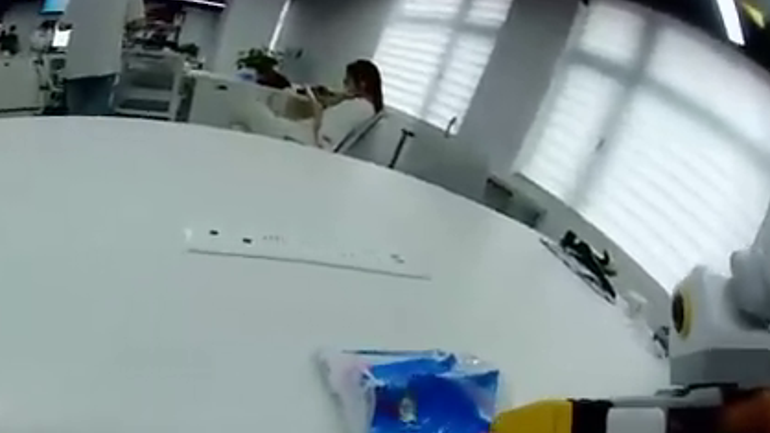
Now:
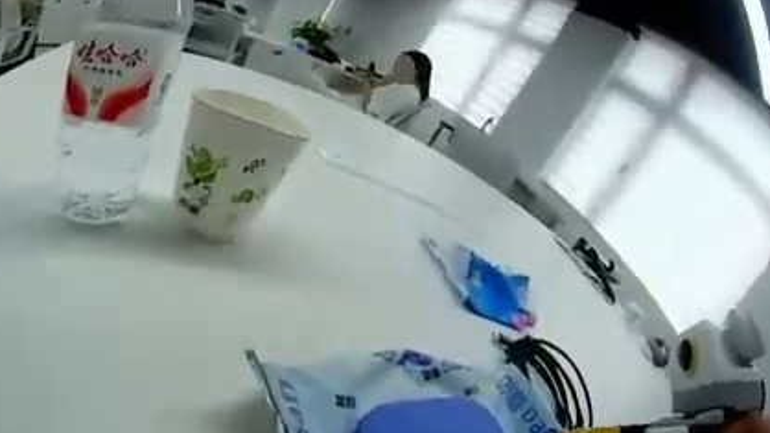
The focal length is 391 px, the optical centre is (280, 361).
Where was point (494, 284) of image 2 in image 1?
[441, 406]
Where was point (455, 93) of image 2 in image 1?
[414, 96]
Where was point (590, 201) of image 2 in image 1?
[572, 187]
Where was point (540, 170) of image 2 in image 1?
[513, 164]
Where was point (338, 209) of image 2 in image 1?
[165, 354]
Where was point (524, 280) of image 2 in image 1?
[492, 380]
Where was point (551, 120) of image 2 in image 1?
[516, 108]
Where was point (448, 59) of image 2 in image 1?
[401, 63]
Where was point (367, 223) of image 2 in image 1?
[214, 366]
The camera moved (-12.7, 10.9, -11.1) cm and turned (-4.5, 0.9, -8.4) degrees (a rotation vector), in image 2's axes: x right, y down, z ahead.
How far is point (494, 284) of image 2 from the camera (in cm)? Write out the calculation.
Same point in image 1: (441, 406)
Lens distortion: too large to triangulate
Estimated depth ~ 36.9 cm
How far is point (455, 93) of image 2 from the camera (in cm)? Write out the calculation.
Same point in image 1: (414, 96)
Lens distortion: too large to triangulate
Estimated depth ~ 298.8 cm
